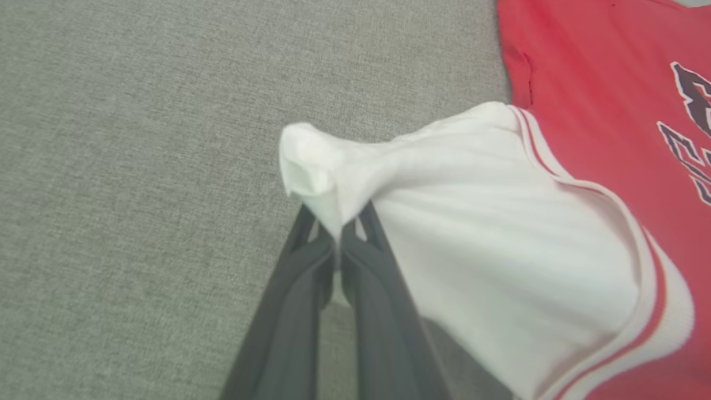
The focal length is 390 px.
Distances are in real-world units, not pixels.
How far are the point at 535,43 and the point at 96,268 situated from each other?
27.4 cm

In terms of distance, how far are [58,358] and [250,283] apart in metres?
0.067

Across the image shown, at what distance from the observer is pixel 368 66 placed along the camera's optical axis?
212 mm

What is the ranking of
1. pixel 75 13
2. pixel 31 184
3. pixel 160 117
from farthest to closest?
pixel 75 13 > pixel 160 117 > pixel 31 184

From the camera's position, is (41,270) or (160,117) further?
(160,117)

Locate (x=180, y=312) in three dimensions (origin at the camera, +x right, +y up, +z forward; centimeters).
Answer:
(-6.4, -4.1, 14.3)

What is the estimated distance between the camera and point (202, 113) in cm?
17.8

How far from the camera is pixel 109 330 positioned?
0.136 meters

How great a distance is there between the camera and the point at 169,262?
0.149 metres

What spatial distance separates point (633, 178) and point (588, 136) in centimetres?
3.1

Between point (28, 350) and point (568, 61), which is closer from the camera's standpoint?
point (28, 350)

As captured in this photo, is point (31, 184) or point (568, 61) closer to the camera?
point (31, 184)

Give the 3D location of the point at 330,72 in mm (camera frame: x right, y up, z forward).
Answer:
(-14, 69, 204)

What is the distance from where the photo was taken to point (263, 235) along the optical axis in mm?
160

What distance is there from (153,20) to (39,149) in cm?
9.2

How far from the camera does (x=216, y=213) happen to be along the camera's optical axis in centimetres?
16.0

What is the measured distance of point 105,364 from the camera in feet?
0.432

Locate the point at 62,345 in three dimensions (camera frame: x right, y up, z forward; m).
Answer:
(-0.100, -0.050, 0.131)

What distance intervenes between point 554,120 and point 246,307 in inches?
7.20

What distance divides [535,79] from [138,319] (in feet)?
0.764

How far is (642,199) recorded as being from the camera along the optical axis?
0.629ft

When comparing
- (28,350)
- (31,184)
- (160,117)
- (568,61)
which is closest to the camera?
(28,350)

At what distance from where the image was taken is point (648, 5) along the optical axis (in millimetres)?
322
